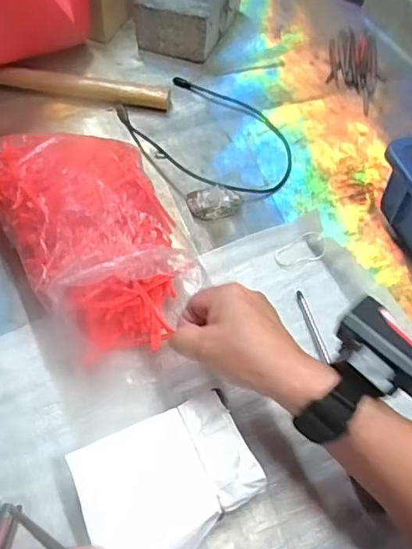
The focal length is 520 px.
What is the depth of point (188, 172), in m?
0.614
